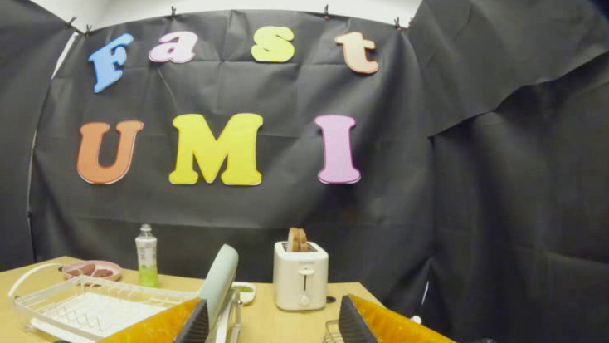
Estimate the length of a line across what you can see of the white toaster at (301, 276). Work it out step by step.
Real size ≈ 12.3 cm
Edge pixels: (273, 276), (327, 276)
Size in the image = 327 − 273 = 54 px
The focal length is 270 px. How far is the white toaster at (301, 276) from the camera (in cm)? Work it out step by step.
Distance = focal length × real size ÷ size in the image = 270 × 12.3 ÷ 54 = 61.5 cm
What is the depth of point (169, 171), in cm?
90.1
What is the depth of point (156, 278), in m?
0.656
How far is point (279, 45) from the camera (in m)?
0.938
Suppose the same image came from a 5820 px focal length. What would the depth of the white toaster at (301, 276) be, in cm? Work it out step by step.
Distance = focal length × real size ÷ size in the image = 5820 × 12.3 ÷ 54 = 1325.7 cm
